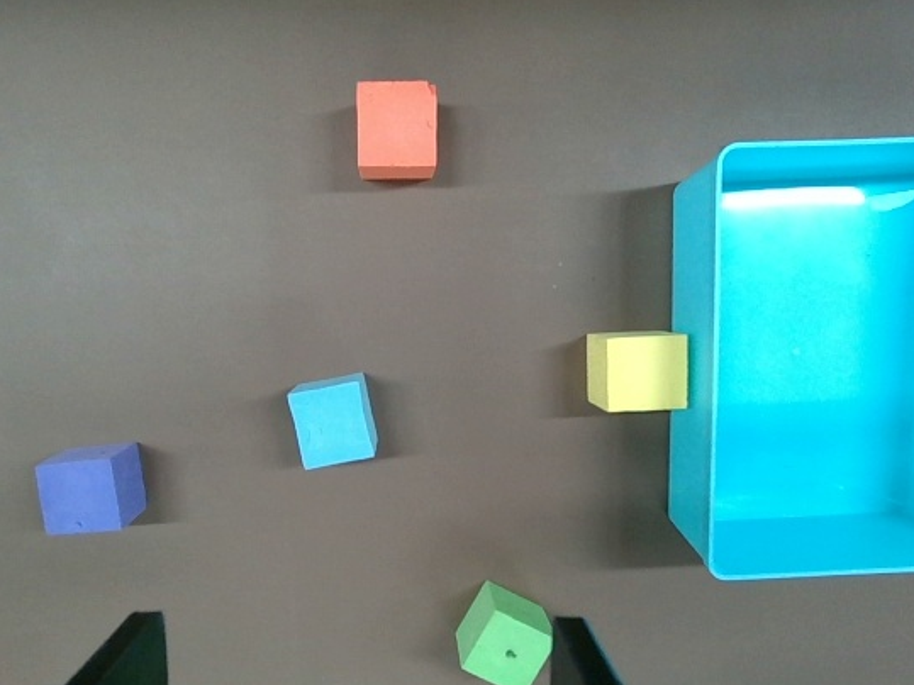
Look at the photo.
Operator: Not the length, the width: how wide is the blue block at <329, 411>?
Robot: The breadth of the blue block at <329, 411> is about 6.2 cm.
